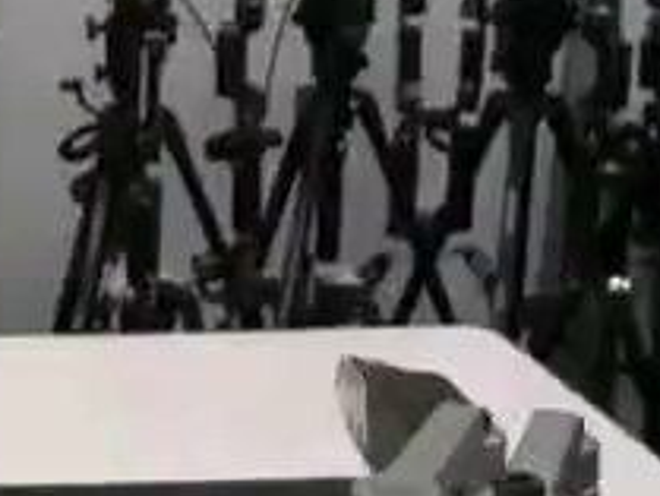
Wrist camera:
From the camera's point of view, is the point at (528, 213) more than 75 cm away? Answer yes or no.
Yes.

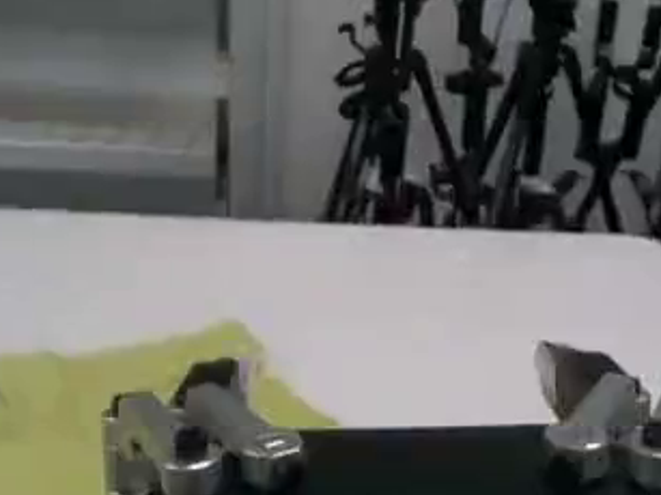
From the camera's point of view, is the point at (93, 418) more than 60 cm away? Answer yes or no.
No.

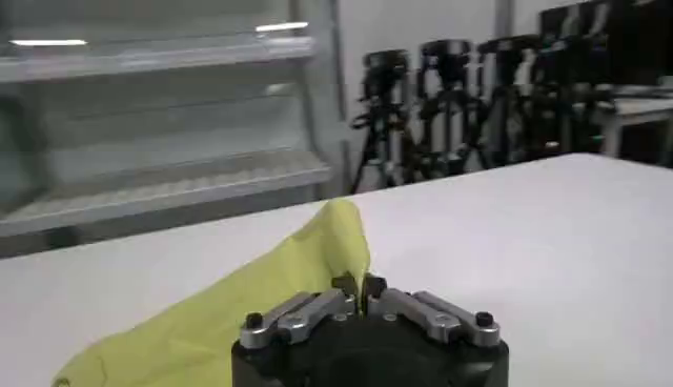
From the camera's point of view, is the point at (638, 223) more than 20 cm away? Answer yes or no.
Yes.

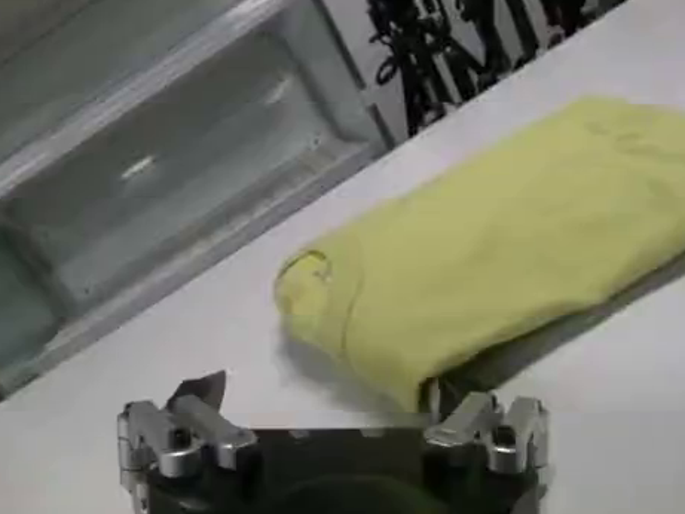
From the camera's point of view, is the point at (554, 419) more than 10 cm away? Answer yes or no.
Yes.

